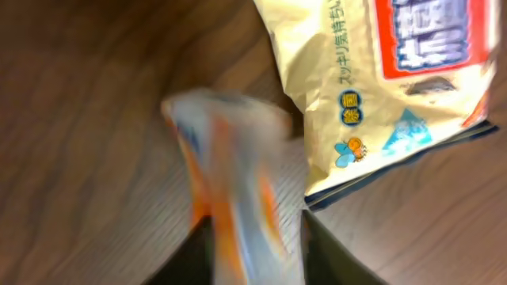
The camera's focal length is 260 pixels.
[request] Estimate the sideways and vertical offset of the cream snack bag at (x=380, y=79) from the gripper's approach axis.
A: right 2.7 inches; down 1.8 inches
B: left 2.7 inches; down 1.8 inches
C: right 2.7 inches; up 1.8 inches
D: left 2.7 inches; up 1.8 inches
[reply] C
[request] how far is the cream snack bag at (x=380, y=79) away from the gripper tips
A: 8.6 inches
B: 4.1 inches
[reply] B
